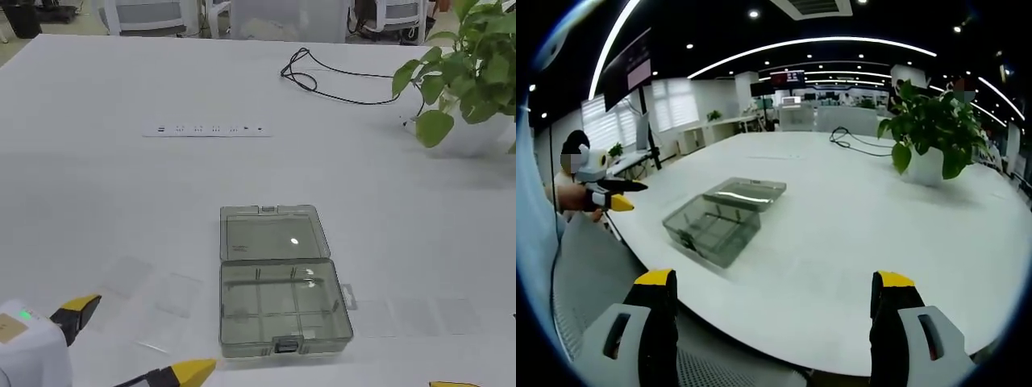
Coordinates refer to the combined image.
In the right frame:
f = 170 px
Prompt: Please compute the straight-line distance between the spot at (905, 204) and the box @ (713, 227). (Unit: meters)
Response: 0.428 meters

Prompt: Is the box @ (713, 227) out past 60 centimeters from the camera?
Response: no

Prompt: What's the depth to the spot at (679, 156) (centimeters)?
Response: Roughly 437.6 centimeters from the viewpoint.

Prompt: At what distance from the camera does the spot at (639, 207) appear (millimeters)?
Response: I'd say 437 millimeters.

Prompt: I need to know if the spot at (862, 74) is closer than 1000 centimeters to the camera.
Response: yes

